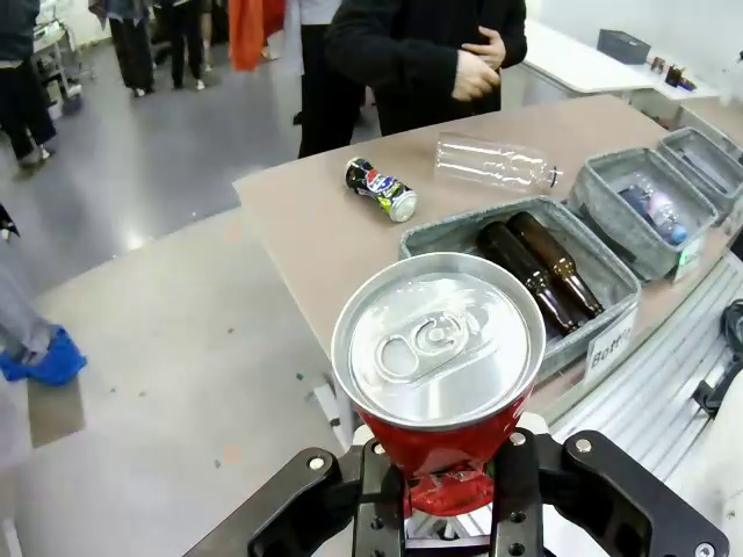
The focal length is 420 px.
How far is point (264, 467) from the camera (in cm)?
121.1
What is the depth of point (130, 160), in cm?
224.3
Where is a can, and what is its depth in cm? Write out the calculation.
Position in the image: (396, 197)
Opposite edges: (347, 163), (413, 213)
Size in the image = √((413 − 347)² + (213 − 163)²) = 83 px
True size ≈ 13.7 cm
Distance = focal length × true size ÷ size in the image = 420 × 13.7 ÷ 83 = 69.3 cm
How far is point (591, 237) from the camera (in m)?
0.545
